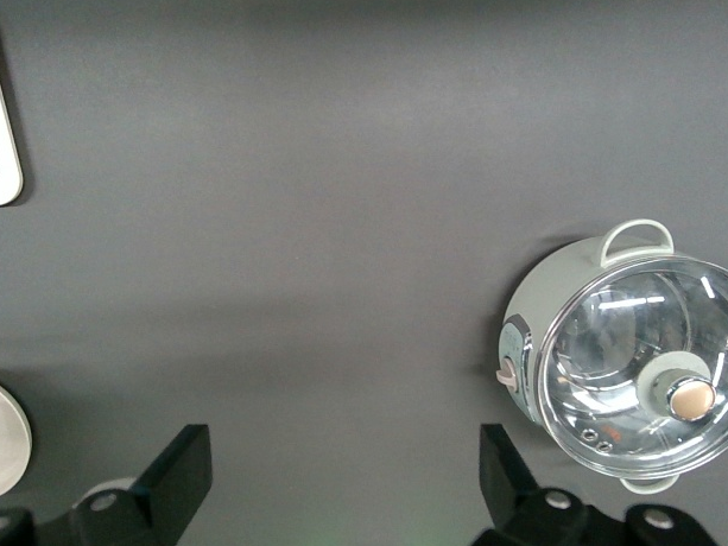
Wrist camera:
1. I'd like to know the distance between the spot at column 336, row 325 and the spot at column 323, row 427. Report lengths in cm. Tell me briefly.
Around 14.7 cm, point to point.
2. Which has the larger distance to the camera, the spot at column 440, row 216 or the spot at column 603, row 503? Answer in a sentence.
The spot at column 603, row 503 lies farther out.
3. Check whether the distance from the camera to the spot at column 336, row 325 exceeds 40 cm. (Y/N)
Y
4. Depth reading at the spot at column 242, row 364 (cm)? Answer in a sentence.
It's roughly 60.1 cm from the lens.
5. How far off is the spot at column 323, row 427 from whoever took this picture (cm)? Tell me briefly.
62.1 cm or so.
6. How far away from the viewer does the spot at column 321, row 166 sit (cm)? Answer in a sentence.
It's about 54.7 cm away.
7. How much distance separates the camera from the spot at column 697, row 151 (cm)? Tell me briefly.
Around 54.2 cm.
8. What is the direct line distance between the spot at column 242, row 364 and the spot at column 321, row 166 (cm)? Answer in a sentence.
It comes to 27.4 cm.
